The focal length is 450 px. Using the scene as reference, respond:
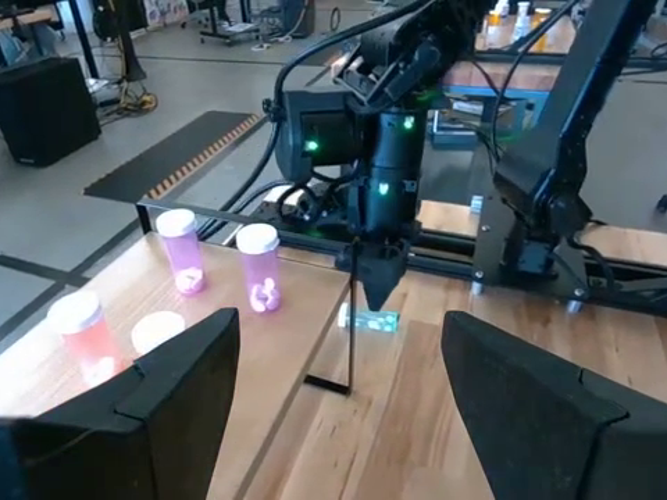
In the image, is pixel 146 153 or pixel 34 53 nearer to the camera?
pixel 146 153

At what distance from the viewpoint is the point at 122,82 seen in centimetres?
378.2

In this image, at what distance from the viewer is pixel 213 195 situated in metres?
2.511

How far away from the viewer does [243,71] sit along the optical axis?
452.5 cm

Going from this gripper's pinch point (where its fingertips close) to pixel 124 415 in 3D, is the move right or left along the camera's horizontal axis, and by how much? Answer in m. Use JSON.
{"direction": "left", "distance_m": 0.031}

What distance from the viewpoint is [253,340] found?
293mm

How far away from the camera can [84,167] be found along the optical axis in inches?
113.51

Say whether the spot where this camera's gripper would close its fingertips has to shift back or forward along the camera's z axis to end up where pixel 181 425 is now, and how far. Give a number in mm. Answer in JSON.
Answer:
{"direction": "back", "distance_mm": 43}

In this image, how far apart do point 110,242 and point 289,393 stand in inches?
85.51

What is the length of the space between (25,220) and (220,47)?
3.539m

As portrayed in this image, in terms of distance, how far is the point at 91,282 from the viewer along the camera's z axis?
13.65 inches

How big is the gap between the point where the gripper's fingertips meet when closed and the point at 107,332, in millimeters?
200

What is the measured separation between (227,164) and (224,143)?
323mm

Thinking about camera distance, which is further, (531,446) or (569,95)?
(569,95)

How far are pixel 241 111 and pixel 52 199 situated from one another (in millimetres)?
1626

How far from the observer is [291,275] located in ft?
1.134

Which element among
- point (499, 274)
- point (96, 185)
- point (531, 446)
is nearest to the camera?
point (531, 446)

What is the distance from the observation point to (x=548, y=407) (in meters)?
0.070

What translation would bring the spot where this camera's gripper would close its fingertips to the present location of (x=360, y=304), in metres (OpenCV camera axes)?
(0.028, 0.046, 0.430)

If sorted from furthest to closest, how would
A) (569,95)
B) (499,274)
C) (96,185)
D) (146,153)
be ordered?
(146,153), (96,185), (499,274), (569,95)

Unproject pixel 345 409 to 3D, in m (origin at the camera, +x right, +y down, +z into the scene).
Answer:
(0.011, 0.150, 0.425)

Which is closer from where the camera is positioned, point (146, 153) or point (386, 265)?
point (386, 265)

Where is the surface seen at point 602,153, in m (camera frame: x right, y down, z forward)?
(1.545, -0.556, 2.663)

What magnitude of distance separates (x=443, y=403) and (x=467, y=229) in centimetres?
30.8

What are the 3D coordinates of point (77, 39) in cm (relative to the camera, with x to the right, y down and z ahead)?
(-223.7, -183.8, 378.7)

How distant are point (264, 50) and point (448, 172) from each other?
3.610 metres

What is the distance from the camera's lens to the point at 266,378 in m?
0.270
